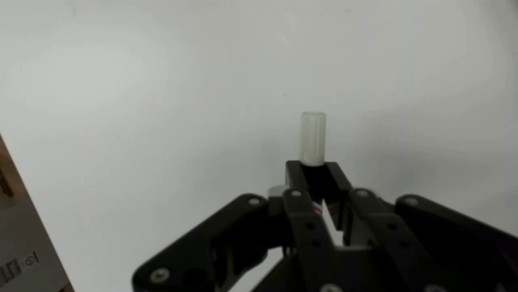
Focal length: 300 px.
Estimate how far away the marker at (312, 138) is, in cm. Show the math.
True size ≈ 1.5 cm
Opposite edges: (300, 138), (325, 139)
Apparent size = √((325 - 300)² + (139 - 138)²) = 25 px
Distance = focal length × true size / apparent size = 300 × 1.5 / 25 = 18.0 cm
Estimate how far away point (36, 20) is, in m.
0.270
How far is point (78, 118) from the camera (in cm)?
28.8
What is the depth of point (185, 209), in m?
0.294
